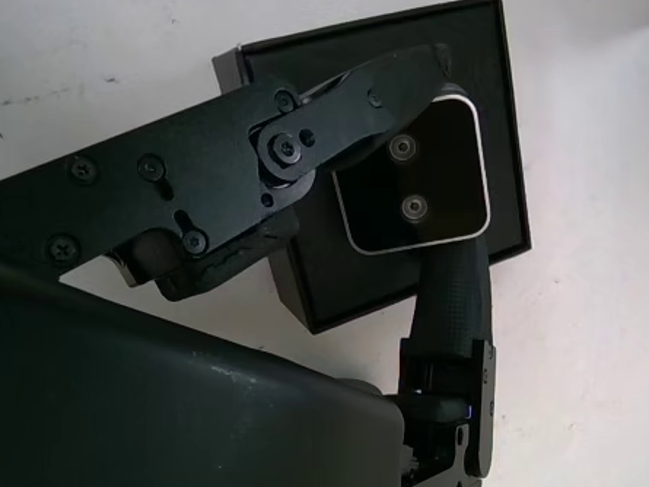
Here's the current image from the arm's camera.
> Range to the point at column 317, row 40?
Looks like 15.7cm.
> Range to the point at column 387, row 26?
Looks like 16.3cm.
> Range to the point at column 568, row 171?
Looks like 25.0cm.
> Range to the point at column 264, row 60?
Looks like 15.3cm.
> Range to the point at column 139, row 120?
Looks like 18.3cm.
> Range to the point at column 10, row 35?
Looks like 16.6cm.
